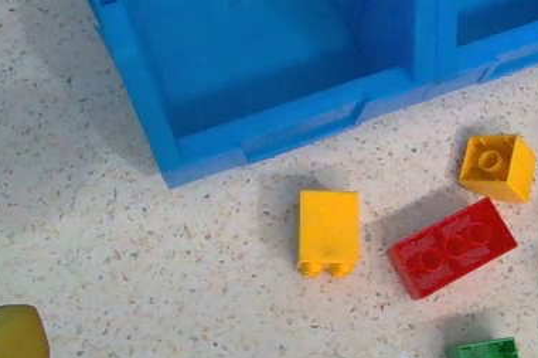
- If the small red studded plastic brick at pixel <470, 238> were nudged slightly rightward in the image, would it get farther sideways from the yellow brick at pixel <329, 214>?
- yes
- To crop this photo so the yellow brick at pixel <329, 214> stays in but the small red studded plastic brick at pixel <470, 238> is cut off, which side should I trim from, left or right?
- right
